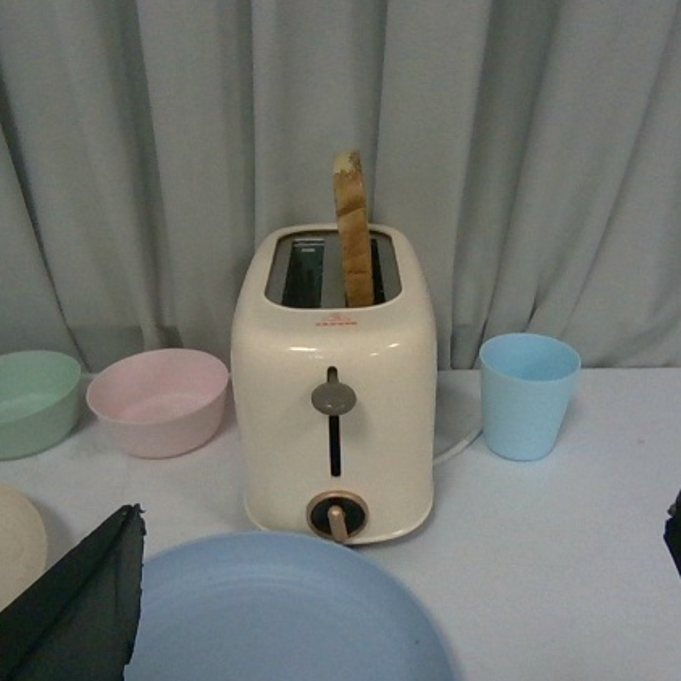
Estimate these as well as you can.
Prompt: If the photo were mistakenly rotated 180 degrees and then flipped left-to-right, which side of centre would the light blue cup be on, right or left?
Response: right

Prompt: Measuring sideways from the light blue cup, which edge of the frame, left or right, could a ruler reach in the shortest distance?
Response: right

